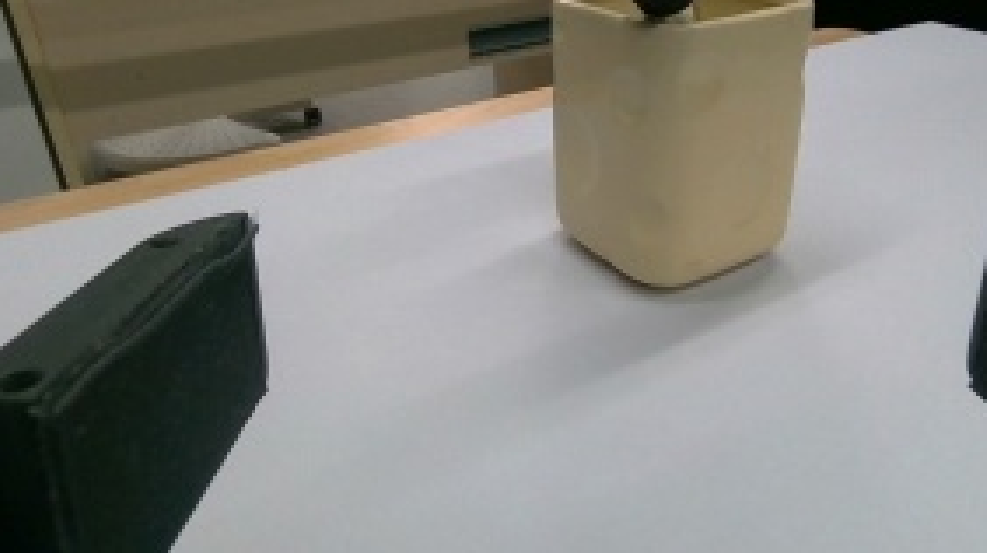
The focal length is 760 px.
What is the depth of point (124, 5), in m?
1.27
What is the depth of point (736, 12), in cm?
32.1
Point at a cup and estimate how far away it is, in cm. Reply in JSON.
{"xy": [680, 131], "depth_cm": 27.2}
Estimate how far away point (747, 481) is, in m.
0.22
